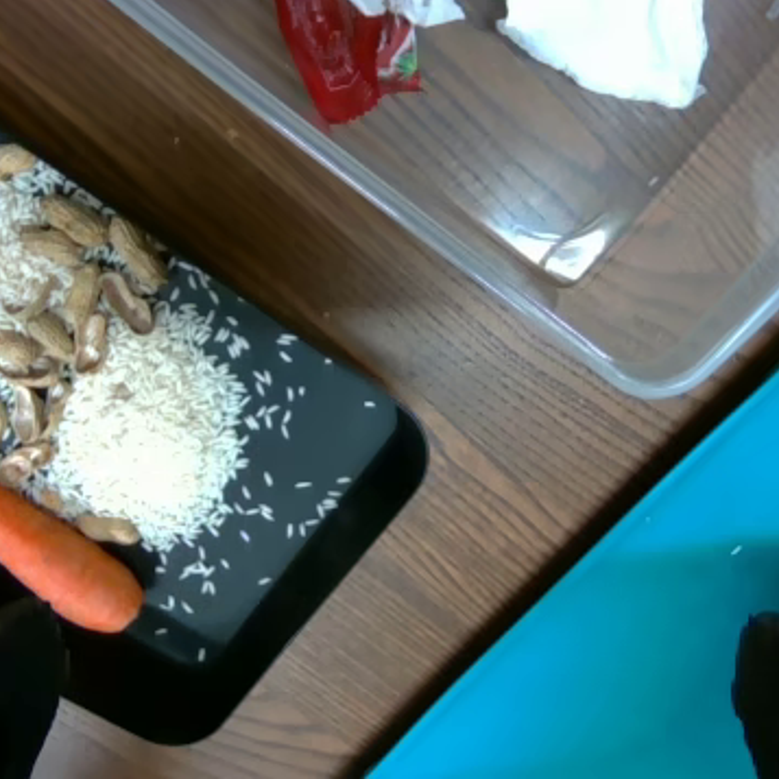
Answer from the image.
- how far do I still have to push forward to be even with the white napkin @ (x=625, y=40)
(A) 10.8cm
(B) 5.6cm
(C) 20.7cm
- C
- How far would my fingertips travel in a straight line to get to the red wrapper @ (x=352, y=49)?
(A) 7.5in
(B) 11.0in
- A
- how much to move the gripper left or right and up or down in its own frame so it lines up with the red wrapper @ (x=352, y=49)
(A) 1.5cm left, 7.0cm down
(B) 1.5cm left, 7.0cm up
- B
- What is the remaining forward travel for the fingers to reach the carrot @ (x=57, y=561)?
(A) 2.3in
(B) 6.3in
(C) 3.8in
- B
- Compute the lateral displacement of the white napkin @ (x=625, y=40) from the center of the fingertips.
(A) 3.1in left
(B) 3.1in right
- B
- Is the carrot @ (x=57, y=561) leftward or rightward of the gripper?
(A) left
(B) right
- A
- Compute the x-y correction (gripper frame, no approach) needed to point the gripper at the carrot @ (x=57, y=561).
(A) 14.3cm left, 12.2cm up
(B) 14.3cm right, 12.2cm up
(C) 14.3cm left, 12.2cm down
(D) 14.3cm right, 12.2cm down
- C
